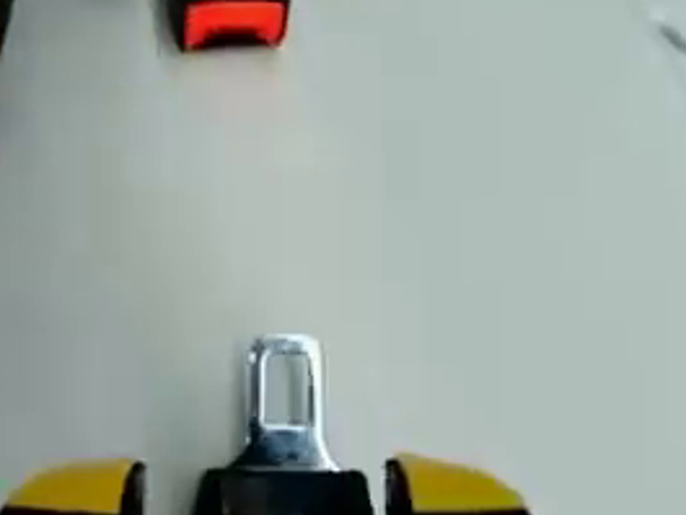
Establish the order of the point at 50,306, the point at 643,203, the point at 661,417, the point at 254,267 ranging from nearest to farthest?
the point at 50,306
the point at 254,267
the point at 661,417
the point at 643,203

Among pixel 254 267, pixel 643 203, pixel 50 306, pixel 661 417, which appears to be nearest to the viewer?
pixel 50 306

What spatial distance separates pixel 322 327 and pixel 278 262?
0.028 m

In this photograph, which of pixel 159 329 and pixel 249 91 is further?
pixel 249 91

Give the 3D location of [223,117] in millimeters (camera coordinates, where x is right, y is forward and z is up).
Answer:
(-47, 211, 56)

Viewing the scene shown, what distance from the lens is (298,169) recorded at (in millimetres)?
209

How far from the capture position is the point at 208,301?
17.7cm

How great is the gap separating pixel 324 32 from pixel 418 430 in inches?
7.26

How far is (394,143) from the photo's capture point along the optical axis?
0.228m

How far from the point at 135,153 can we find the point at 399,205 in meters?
0.104

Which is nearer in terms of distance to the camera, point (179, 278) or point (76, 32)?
point (179, 278)

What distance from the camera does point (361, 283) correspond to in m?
0.196

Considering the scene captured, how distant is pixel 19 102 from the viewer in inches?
7.39

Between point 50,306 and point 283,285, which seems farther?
point 283,285

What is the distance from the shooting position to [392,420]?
177mm

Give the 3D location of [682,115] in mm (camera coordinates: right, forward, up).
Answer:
(241, 318, 91)

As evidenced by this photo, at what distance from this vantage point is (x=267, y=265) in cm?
18.8

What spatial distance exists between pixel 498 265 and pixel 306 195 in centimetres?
8.2

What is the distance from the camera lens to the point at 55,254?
0.167m

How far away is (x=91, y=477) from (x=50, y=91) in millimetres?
170

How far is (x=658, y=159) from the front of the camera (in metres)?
0.284

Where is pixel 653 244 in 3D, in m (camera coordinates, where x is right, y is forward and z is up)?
(0.162, 0.250, 0.004)

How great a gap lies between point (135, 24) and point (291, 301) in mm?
149
